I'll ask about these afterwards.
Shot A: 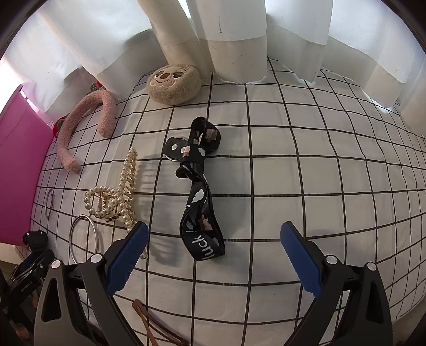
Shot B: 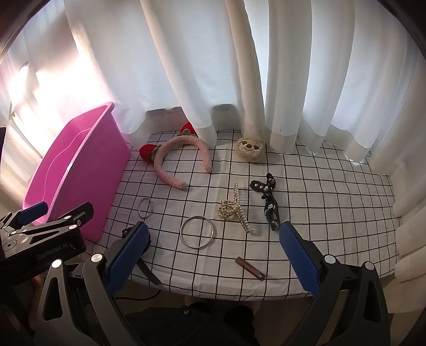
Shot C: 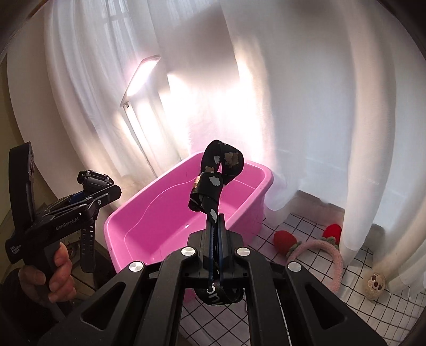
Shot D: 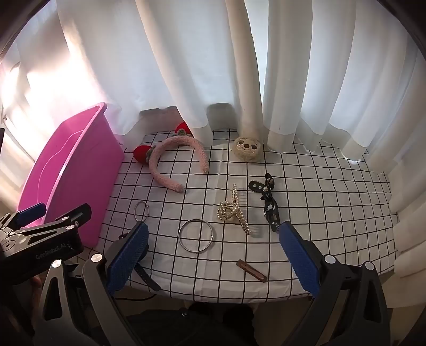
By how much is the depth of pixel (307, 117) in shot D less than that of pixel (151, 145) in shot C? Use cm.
24.3 centimetres

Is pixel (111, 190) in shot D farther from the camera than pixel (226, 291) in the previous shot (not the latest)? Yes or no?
yes

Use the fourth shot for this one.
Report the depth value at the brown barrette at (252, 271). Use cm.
26.7 centimetres

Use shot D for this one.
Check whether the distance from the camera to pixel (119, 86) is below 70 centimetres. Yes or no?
yes

